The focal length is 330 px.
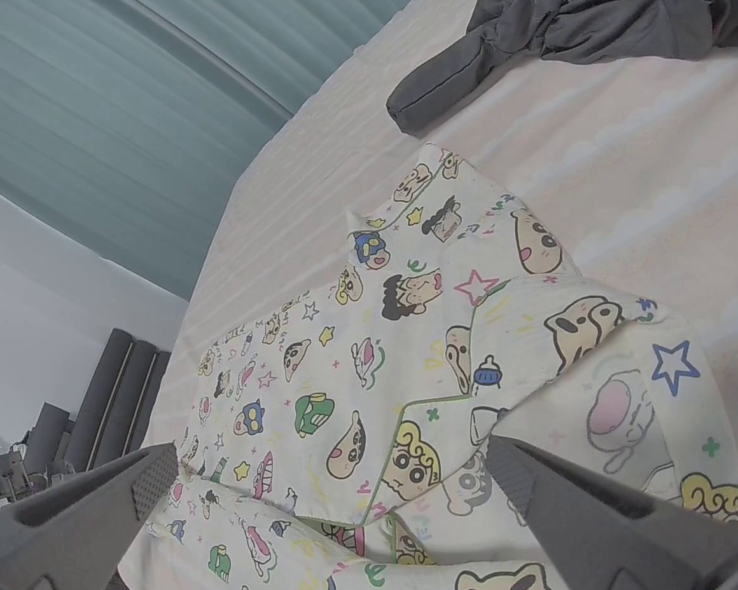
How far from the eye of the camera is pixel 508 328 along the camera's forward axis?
0.179 m

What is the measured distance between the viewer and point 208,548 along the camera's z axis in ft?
0.898

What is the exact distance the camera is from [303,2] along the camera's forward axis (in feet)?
3.302

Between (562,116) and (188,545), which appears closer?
(562,116)

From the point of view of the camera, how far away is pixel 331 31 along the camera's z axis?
3.633 feet

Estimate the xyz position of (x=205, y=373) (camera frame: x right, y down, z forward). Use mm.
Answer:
(-283, 140, 524)

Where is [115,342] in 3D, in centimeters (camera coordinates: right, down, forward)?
(-165.4, 33.0, 177.3)

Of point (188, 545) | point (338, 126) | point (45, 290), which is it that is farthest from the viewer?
point (45, 290)

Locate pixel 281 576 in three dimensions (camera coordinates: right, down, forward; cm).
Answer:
(-6.1, 22.1, 20.4)

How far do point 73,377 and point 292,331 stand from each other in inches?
82.67

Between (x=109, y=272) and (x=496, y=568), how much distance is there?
2597 mm

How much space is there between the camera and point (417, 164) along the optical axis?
35.4 centimetres

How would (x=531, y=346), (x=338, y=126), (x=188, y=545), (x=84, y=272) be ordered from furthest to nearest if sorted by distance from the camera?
(x=84, y=272), (x=338, y=126), (x=188, y=545), (x=531, y=346)

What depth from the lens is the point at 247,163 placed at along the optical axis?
5.083ft

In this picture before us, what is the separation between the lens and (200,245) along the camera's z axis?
1.965m

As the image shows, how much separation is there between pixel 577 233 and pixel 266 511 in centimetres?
30.6

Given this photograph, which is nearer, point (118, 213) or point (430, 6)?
point (430, 6)

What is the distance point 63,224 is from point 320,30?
199.1 centimetres

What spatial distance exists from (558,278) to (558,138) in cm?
13.5

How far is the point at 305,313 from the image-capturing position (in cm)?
38.6

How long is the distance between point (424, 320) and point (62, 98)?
2.050m

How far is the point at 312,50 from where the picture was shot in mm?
1160

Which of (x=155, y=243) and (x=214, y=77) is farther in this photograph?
(x=155, y=243)
